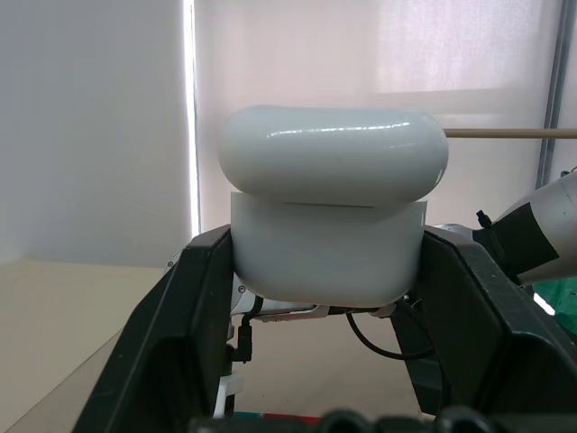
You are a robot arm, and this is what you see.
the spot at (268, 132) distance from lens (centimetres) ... 7.5
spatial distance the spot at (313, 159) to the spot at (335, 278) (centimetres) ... 3.2
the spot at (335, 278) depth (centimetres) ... 9.0
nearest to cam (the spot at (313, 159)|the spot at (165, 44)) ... spot at (313, 159)
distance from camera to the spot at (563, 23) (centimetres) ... 83.6
